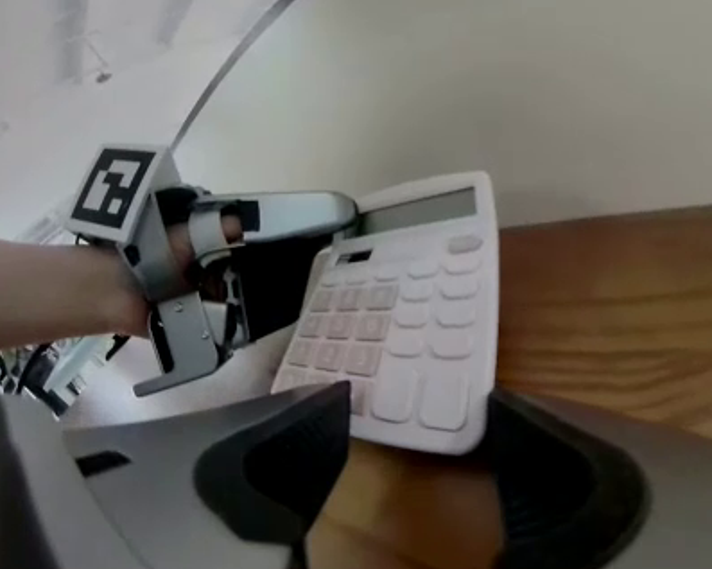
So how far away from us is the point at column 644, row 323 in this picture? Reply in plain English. The distance from the camera to the point at column 644, row 323 is 8.4 cm.
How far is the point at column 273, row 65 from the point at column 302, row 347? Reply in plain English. The actual distance between the point at column 273, row 65 and the point at column 302, row 347 is close to 26.0 cm.
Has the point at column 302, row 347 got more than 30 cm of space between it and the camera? No.
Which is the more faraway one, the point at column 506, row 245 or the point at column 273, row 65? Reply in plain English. Between the point at column 506, row 245 and the point at column 273, row 65, the more distant from the lens is the point at column 273, row 65.
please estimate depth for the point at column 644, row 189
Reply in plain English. The point at column 644, row 189 is at a depth of 11.2 cm.
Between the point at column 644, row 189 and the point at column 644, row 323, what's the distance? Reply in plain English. The point at column 644, row 189 and the point at column 644, row 323 sit about 10.7 cm from each other.
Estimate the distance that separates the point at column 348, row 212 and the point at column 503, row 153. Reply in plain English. The 3D distance between the point at column 348, row 212 and the point at column 503, row 153 comes to 11.9 cm.
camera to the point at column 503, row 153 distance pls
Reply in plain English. The depth of the point at column 503, row 153 is 16.0 cm.
